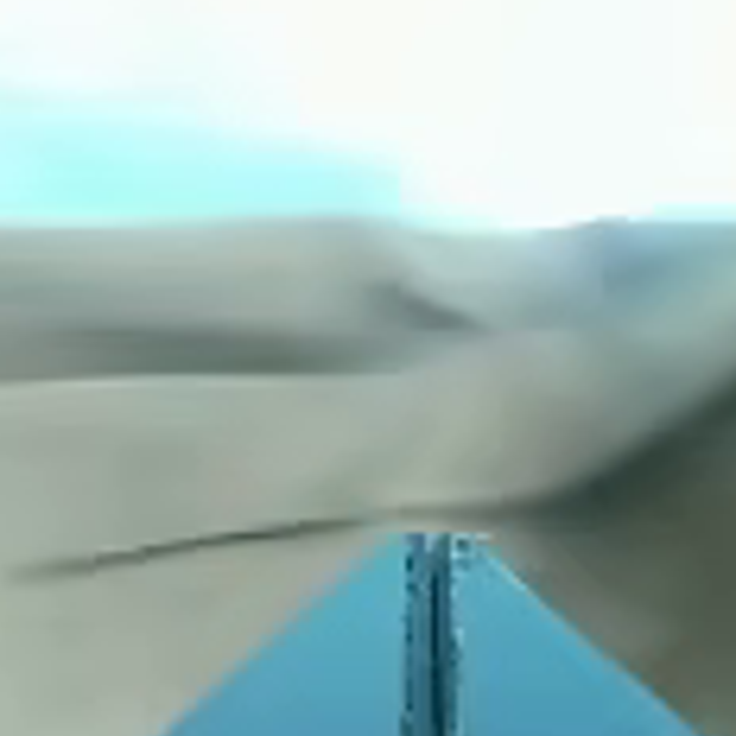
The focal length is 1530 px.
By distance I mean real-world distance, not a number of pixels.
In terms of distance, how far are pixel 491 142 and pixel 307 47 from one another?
5.7 centimetres

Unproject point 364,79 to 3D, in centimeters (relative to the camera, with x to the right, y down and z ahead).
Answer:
(-0.1, -6.5, 34.2)

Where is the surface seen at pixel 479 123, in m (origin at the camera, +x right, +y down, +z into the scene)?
(0.027, -0.059, 0.364)

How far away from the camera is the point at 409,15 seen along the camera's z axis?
34.7 centimetres

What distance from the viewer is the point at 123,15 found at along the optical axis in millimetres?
304

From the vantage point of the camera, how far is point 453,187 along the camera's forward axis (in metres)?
0.36

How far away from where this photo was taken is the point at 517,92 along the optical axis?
369 mm

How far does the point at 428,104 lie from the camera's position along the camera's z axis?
354mm

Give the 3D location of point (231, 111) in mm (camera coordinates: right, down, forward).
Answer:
(-29, -54, 324)

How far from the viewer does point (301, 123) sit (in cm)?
33.5

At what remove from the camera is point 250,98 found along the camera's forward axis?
32.7 centimetres

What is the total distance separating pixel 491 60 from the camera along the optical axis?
1.191ft

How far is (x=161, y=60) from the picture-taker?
312 millimetres
